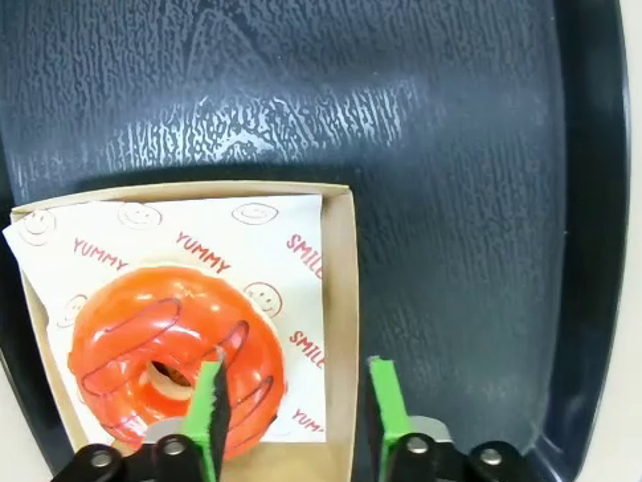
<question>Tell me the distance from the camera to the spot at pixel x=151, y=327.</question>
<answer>16 cm or so.</answer>
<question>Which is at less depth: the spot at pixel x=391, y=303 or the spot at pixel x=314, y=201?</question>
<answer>The spot at pixel x=314, y=201 is closest.</answer>
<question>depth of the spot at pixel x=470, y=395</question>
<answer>Somewhere near 22 cm.</answer>
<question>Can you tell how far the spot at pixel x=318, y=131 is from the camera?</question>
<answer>Looks like 18 cm.</answer>
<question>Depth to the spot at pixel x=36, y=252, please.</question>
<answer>Around 16 cm.</answer>
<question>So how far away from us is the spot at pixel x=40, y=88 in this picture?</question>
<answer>About 18 cm from the camera.</answer>
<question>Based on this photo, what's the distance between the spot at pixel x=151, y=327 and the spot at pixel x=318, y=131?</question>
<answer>About 10 cm.</answer>
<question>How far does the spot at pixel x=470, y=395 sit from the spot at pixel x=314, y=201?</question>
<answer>I'd say 13 cm.</answer>
